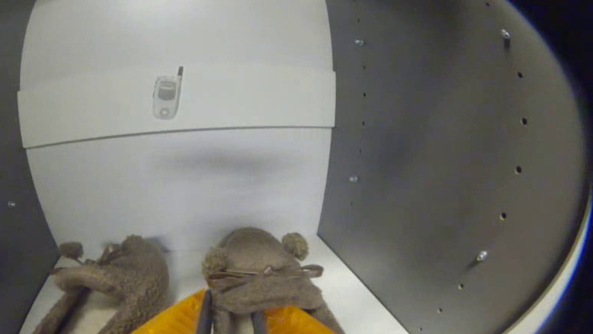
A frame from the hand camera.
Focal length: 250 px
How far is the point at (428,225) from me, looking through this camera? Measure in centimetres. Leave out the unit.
17.1
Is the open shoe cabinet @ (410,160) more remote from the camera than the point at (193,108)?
No
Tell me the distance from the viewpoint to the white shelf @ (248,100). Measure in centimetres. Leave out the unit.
24.6
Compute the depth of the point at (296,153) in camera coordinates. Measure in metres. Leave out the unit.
0.285
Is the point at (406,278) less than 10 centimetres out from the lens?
No
